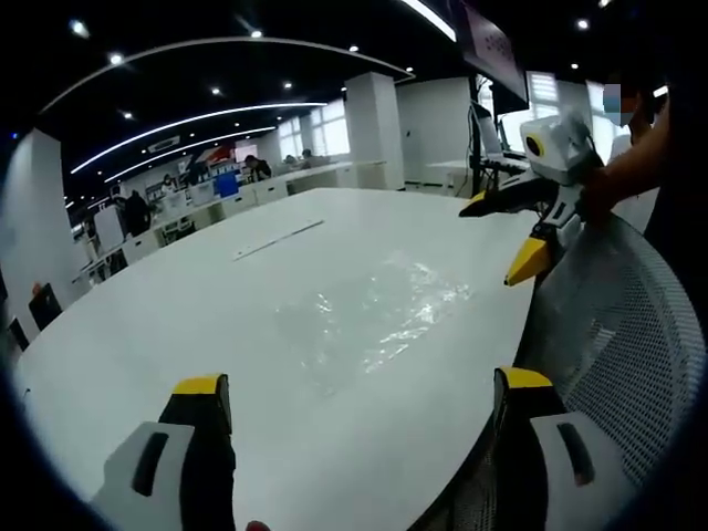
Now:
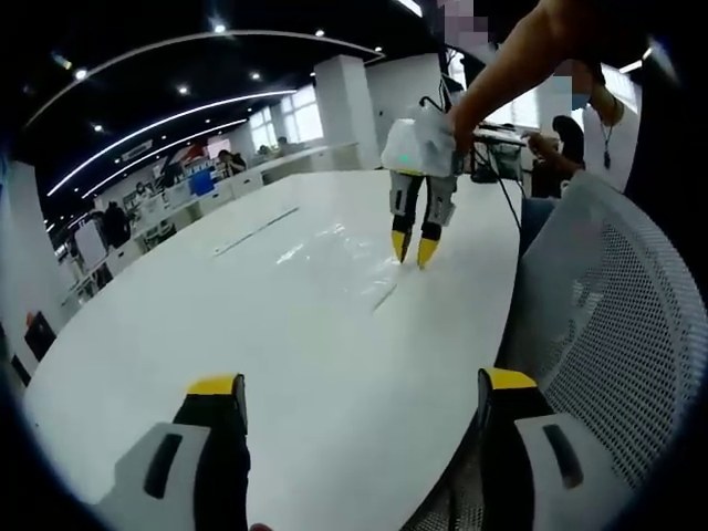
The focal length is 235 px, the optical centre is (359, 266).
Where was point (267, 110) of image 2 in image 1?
[296, 120]
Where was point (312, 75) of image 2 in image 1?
[343, 90]
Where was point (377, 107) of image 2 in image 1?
[405, 128]
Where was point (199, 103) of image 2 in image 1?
[230, 105]
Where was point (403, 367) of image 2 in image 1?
[417, 384]
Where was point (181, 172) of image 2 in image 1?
[207, 171]
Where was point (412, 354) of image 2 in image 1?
[426, 372]
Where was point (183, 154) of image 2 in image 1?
[209, 154]
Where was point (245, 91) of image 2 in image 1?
[276, 99]
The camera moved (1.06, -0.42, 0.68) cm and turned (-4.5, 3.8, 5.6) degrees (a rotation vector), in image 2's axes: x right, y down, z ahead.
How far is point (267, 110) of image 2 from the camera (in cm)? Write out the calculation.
Same point in image 1: (296, 120)
Lens distortion: too large to triangulate
Depth ≈ 531.3 cm
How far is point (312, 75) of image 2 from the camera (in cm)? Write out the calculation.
Same point in image 1: (343, 90)
Lens distortion: too large to triangulate
Depth ≈ 418.8 cm
